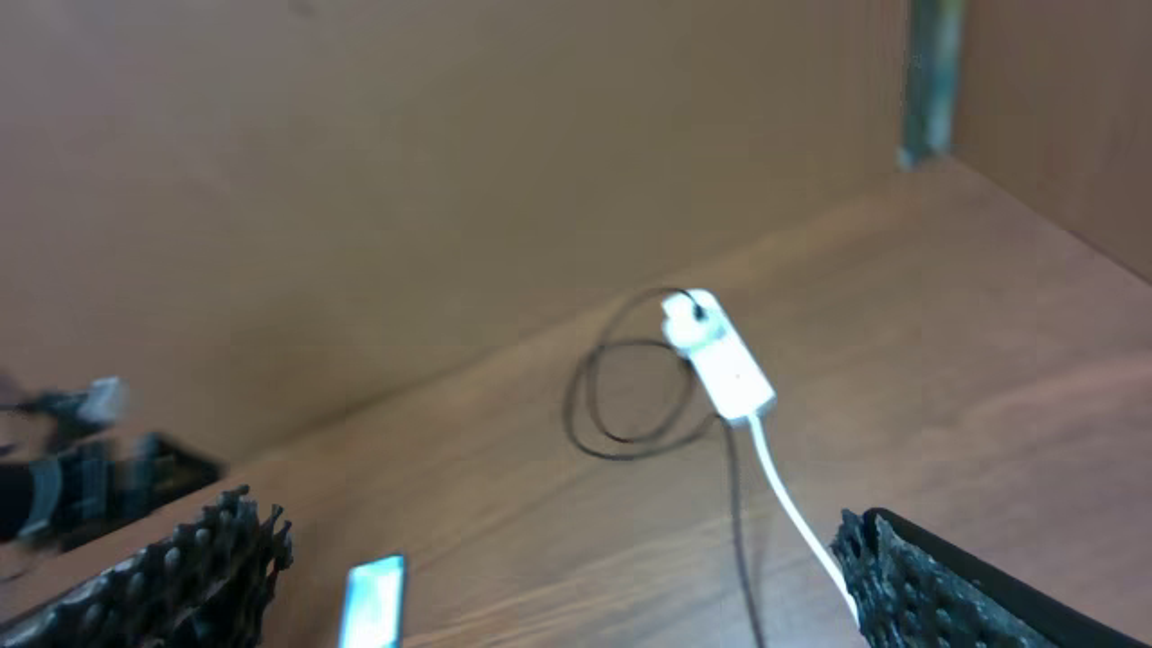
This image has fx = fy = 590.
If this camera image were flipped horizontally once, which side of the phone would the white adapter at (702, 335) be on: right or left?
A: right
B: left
B
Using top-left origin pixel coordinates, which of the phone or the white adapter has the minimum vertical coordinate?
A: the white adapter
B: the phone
A
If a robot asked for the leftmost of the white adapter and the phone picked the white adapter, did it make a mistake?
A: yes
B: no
A
